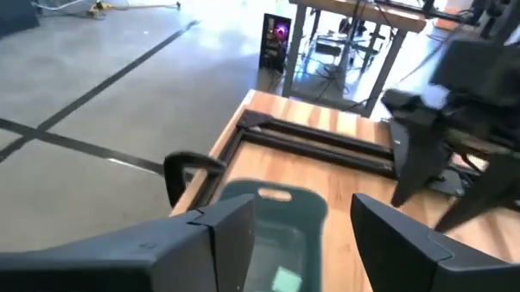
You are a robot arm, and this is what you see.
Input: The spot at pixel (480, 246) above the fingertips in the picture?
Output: no
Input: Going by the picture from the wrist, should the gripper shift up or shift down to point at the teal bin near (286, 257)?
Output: down
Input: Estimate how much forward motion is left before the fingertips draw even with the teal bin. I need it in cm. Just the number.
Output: 22.1
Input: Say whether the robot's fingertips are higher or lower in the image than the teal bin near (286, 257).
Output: higher
